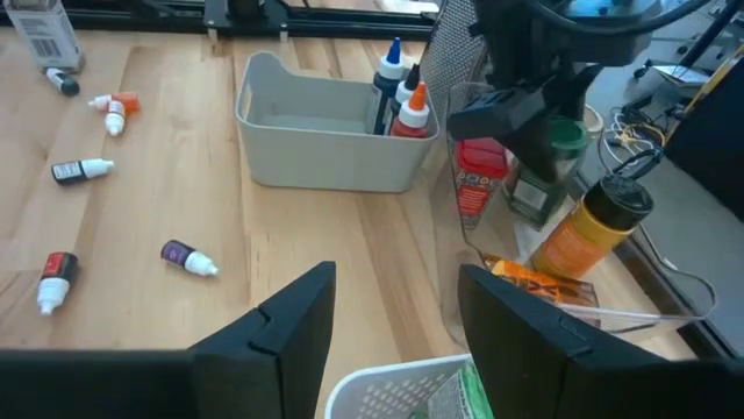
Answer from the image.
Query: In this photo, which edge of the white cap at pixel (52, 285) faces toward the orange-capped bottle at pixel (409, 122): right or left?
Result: right
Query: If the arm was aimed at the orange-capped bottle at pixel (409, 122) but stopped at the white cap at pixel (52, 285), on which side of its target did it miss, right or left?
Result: left
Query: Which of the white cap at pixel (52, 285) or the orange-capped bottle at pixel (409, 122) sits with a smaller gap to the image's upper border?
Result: the orange-capped bottle
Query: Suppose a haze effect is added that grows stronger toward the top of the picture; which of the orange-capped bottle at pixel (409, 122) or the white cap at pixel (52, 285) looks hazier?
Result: the orange-capped bottle
